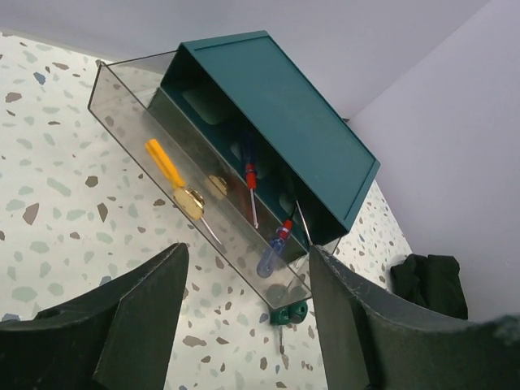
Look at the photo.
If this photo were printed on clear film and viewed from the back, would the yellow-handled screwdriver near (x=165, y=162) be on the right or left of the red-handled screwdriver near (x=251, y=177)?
right
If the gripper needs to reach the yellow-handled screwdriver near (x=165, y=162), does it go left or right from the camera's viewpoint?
left
